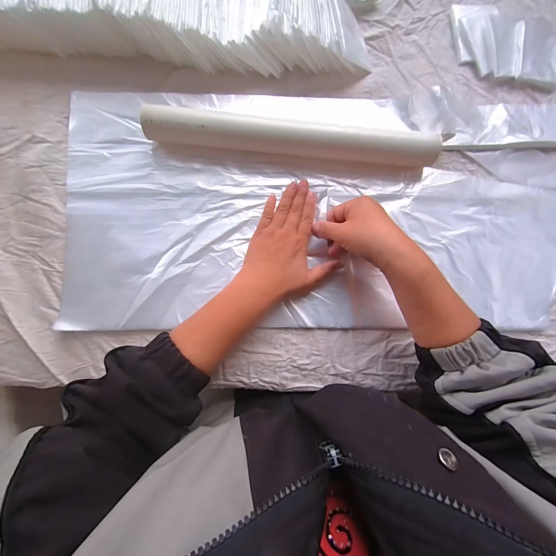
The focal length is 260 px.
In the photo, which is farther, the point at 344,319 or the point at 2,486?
the point at 344,319

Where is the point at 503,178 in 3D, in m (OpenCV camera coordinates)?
(0.306, -0.135, 0.360)

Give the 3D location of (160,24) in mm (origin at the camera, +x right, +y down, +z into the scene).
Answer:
(-135, -292, 305)

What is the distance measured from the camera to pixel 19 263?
0.334 m

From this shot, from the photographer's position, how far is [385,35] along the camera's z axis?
375mm

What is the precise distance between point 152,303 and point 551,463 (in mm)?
397

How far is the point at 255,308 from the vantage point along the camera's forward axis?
28.7cm

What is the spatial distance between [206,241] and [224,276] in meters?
0.050

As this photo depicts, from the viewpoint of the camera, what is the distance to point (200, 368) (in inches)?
10.38

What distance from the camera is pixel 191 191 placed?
0.343 m

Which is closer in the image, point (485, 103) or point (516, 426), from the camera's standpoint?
point (516, 426)

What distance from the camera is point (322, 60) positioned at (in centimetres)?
34.4

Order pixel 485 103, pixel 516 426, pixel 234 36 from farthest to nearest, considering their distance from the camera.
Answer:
pixel 485 103 > pixel 234 36 > pixel 516 426

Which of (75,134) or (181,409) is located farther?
(75,134)

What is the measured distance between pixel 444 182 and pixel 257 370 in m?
0.350

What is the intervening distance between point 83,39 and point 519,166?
593mm

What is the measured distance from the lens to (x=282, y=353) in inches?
13.32

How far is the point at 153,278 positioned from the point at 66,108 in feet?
0.814

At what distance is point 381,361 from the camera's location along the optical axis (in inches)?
13.35

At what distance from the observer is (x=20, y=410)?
1.509 feet

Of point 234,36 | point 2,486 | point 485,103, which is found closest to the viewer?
point 2,486

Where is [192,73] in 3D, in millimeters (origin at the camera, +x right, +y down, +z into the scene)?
(-118, -281, 364)

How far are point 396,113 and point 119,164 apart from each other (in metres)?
0.371
